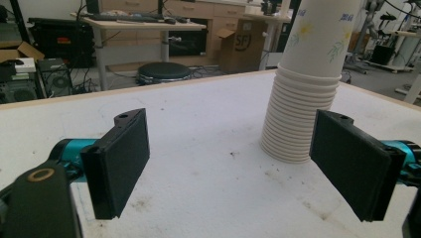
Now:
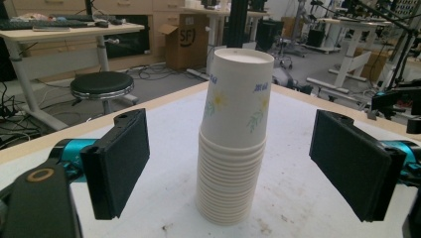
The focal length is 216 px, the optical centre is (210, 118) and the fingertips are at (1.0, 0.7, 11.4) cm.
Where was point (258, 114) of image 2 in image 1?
[339, 45]
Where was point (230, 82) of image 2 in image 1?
[318, 12]
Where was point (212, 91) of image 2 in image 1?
[299, 23]
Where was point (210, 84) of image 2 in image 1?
[298, 17]
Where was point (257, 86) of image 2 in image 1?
[344, 15]
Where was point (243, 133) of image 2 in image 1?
[323, 62]
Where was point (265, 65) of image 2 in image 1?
out of view
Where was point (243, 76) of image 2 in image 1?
[331, 5]
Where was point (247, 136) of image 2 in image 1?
[326, 65]
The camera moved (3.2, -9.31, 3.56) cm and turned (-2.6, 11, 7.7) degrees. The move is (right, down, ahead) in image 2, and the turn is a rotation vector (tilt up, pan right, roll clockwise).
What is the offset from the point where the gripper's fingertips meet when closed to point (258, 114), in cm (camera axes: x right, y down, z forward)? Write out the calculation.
In image 1: (339, 45)
Lens distortion: small
Corrected for the turn = (339, 45) rotated by (2.6, -11, -7.7) degrees = (279, 28)
Parallax in y = 28 - 114 = -86 px
Pixels from centre = 28 - 118 = -90 px
Depth = (focal length * move down - pixels from centre * move ahead) / parallax = (216 * (-9.31) - (-90) * 3.56) / (-86) = (-2010.96 - (-320.4)) / (-86) = -1690.56 / (-86) = 19.7 cm
Right of the camera = (x - centre x) * depth / focal length = (258 - 210) * 19.7 / 216 = 4.4 cm
Down from the camera = (y - centre y) * depth / focal length = (114 - 118) * 19.7 / 216 = -0.4 cm
Offset = (right, down, depth) - fingertips = (4.4, -0.4, 19.7) - (1.0, 0.7, 11.4) = (3.4, -1.1, 8.3) cm
Is that point where the fingertips would close? no
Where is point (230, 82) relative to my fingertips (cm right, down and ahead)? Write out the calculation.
In image 1: (318, 12)
Lens distortion: small
Corrected for the turn = (318, 12) rotated by (2.6, -11, -7.7) degrees = (257, -3)
Parallax in y = -3 - 82 = -85 px
Pixels from centre = -3 - 118 = -121 px
Depth = (focal length * move down - pixels from centre * move ahead) / parallax = (216 * (-9.31) - (-121) * 3.56) / (-85) = (-2010.96 - (-430.76)) / (-85) = -1580.2 / (-85) = 18.6 cm
Right of the camera = (x - centre x) * depth / focal length = (230 - 210) * 18.6 / 216 = 1.7 cm
Down from the camera = (y - centre y) * depth / focal length = (82 - 118) * 18.6 / 216 = -3.1 cm
Offset = (right, down, depth) - fingertips = (1.7, -3.1, 18.6) - (1.0, 0.7, 11.4) = (0.7, -3.8, 7.2) cm
Is that point where the fingertips would close? no
